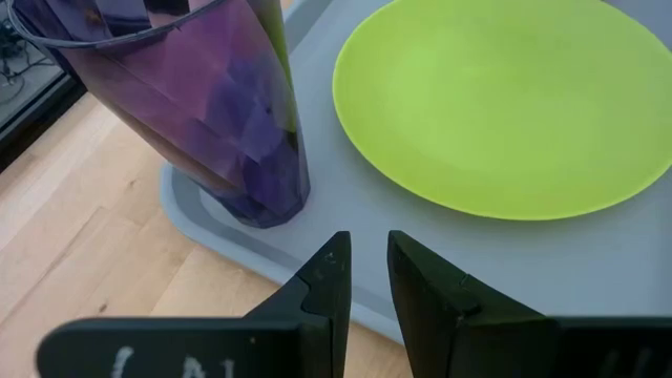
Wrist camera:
<question>aligned with the cup located at 210,116 within 2 in? Reply YES or NO.</question>
<answer>NO</answer>
